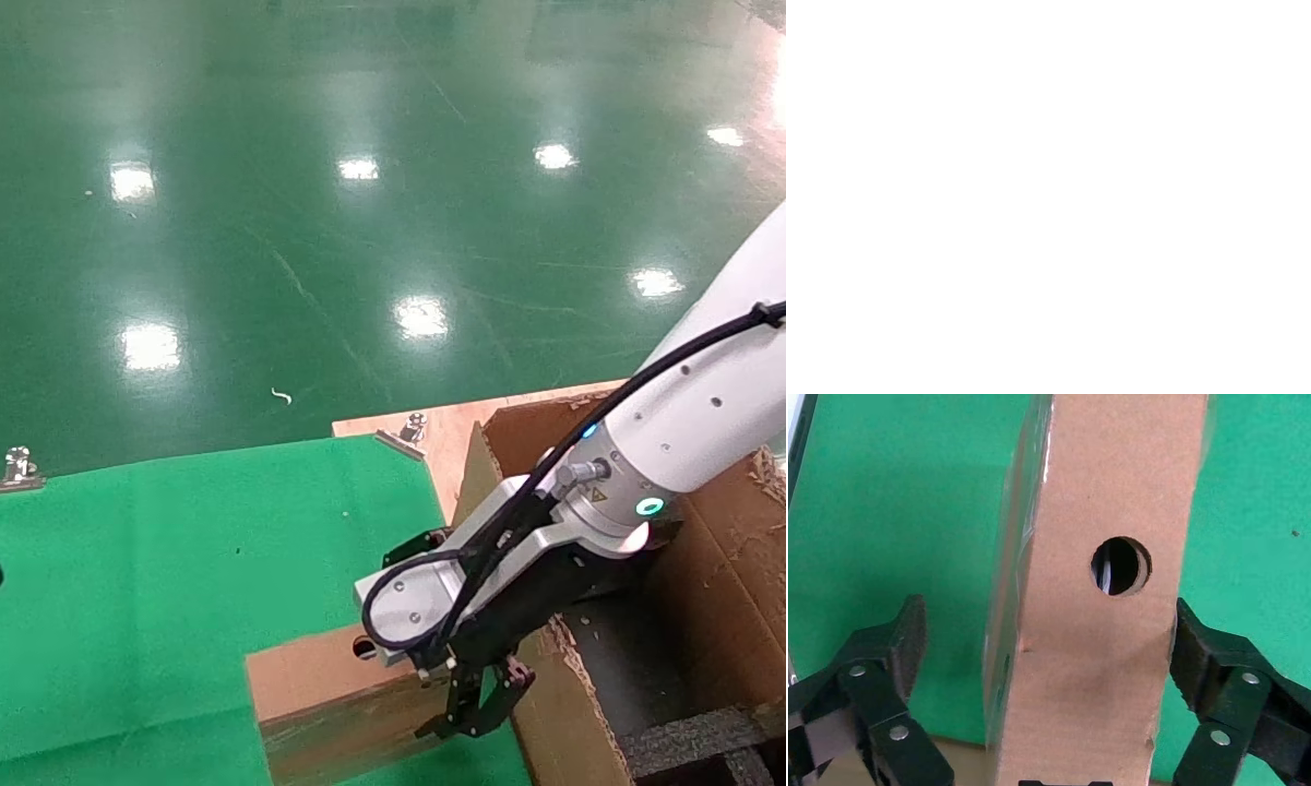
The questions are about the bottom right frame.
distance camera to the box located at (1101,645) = 12.7 centimetres
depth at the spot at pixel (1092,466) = 12.5 centimetres
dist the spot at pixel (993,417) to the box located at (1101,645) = 30.6 centimetres
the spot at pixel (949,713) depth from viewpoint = 36.9 centimetres
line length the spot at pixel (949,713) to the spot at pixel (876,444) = 24.7 centimetres
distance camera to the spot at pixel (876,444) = 36.1 centimetres
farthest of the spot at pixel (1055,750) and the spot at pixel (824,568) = the spot at pixel (824,568)
